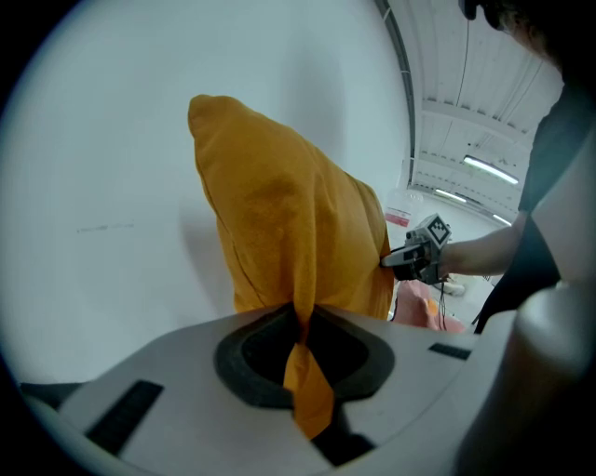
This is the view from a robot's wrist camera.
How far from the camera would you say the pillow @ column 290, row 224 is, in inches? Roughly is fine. 4 in
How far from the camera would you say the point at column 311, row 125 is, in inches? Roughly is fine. 12 in
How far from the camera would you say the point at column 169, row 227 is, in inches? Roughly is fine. 7 in
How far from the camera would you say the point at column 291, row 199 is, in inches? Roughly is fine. 4 in
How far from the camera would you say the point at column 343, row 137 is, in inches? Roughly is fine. 16 in
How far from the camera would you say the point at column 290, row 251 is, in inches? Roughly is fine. 4 in
